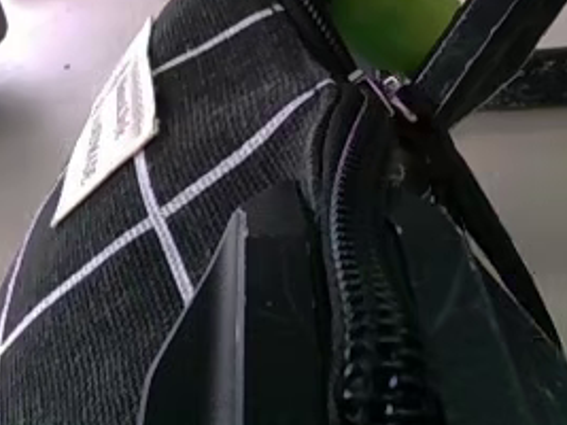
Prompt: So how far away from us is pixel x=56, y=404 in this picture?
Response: 4.5 in.

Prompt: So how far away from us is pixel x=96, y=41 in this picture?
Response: 17.9 in.

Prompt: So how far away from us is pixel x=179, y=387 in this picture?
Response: 2.6 in.

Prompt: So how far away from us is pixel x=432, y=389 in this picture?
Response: 2.6 in.

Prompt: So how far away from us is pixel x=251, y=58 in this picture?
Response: 5.5 in.

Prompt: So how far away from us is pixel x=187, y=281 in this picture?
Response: 4.6 in.

